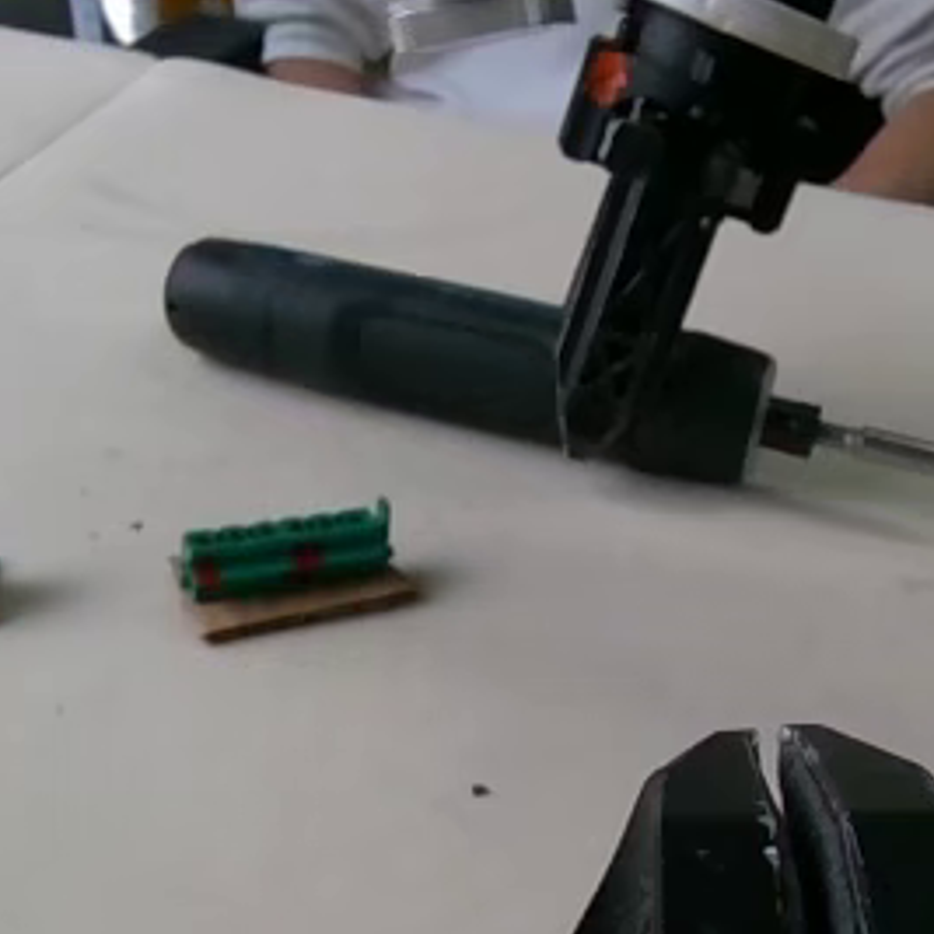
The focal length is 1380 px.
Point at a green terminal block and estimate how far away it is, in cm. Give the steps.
Position in the image: (327, 547)
Edges: (180, 570), (387, 538)
Size in pixels = √((387 - 180)² + (570 - 538)²) = 209 px
Physical size ≈ 4.6 cm
Depth = focal length × physical size / size in pixels = 1380 × 4.6 / 209 = 30.4 cm
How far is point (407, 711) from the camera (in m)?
0.289
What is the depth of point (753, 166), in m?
0.323
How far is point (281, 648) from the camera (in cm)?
29.8
